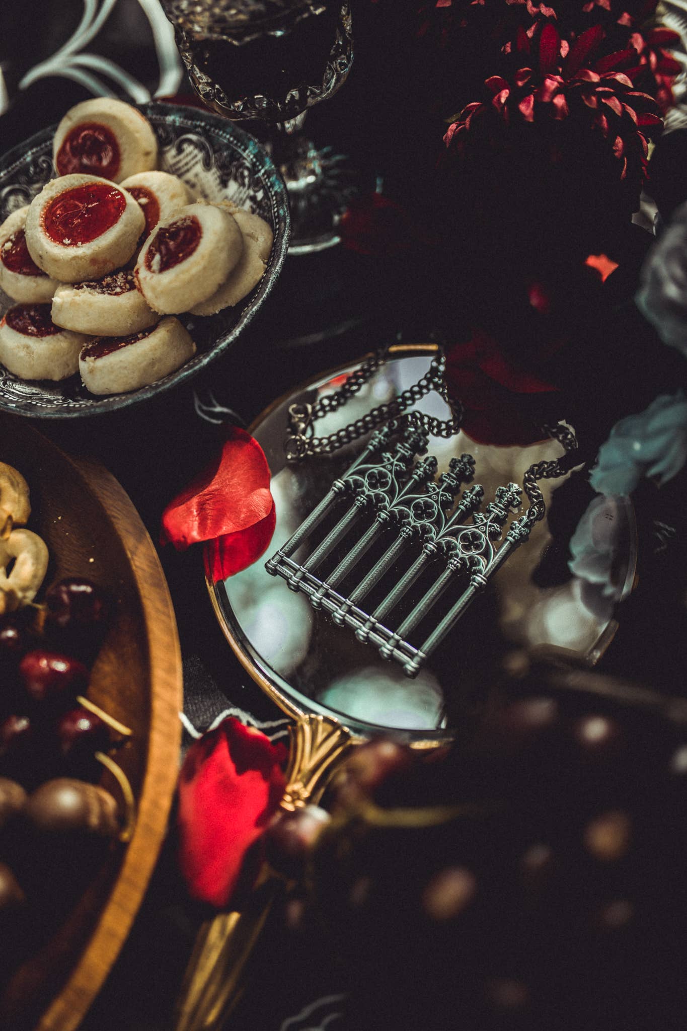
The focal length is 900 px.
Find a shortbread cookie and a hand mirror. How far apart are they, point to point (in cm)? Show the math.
Shortbread cookie: pixel (82, 228), depth ≈ 31.4 cm
Hand mirror: pixel (474, 645), depth ≈ 30.7 cm
Gap across the image ≈ 19.9 cm
Depth gap = 31.4 - 30.7 = 0.7 cm
Straight-line distance = sqrt(gap across the image^2 + depth gap^2) = sqrt(19.9^2 + 0.7^2) = 19.9 cm
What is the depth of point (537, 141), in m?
0.267
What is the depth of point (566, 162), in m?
0.269
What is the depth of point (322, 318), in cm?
37.5
